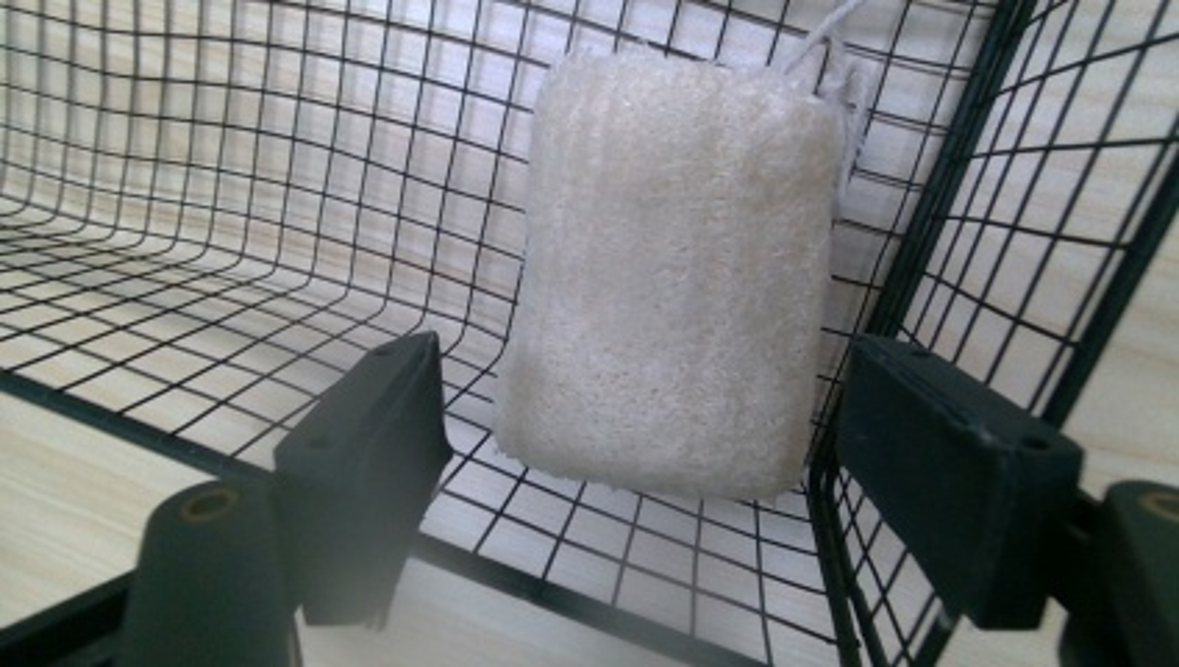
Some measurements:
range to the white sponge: 99 mm
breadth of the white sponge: 54 mm
